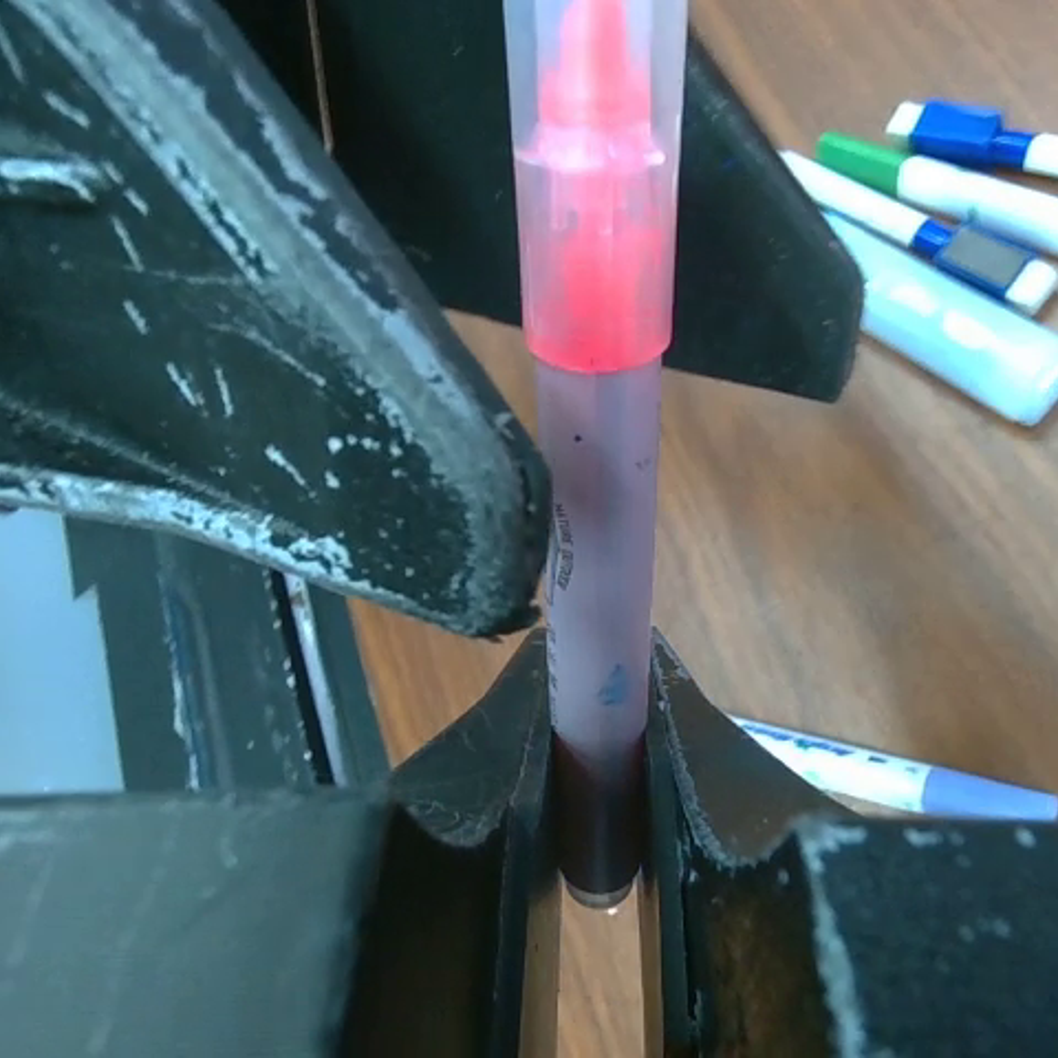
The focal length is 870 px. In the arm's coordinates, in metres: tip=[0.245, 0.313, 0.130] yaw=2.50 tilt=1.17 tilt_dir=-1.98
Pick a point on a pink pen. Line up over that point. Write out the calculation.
Pink pen: pixel (594, 65)
Going straight down, the gripper lands at: (600, 646)
Gap right in the picture ≈ 0.049 m
Gap up in the picture ≈ 0.027 m
Picture right, in the arm's axes = (cos(yaw), sin(yaw)) = (cos(2.50), sin(2.50)) = (-0.801, 0.598)
Picture up, in the arm's axes = (-sin(yaw), cos(yaw)) = (-0.598, -0.801)
Move = gap right × picture right + gap up × picture up = 0.049 × (-0.801, 0.598) + 0.027 × (-0.598, -0.801) = (-0.055, 0.008) m
New position = tip + move = (0.245, 0.313) + (-0.055, 0.008) = (0.190, 0.321) m
Length of the move = √((-0.055)² + 0.008²) = 0.056 m
Lined up before the move (within 0.02 m)? 0.056 ≥ 0.02, so no
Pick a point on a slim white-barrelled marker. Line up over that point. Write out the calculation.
Slim white-barrelled marker: pixel (946, 131)
Going straight down, the gripper lands at: (600, 646)
Gap right in the picture ≈ 0.055 m
Gap up in the picture ≈ 0.151 m
Picture right, in the arm's axes = (cos(yaw), sin(yaw)) = (cos(2.50), sin(2.50)) = (-0.801, 0.598)
Picture up, in the arm's axes = (-sin(yaw), cos(yaw)) = (-0.598, -0.801)
Move = gap right × picture right + gap up × picture up = 0.055 × (-0.801, 0.598) + 0.151 × (-0.598, -0.801) = (-0.134, -0.088) m
New position = tip + move = (0.245, 0.313) + (-0.134, -0.088) = (0.111, 0.225) m
Length of the move = √((-0.134)² + (-0.088)²) = 0.160 m
Lined up before the move (within 0.02 m)? 0.160 ≥ 0.02, so no
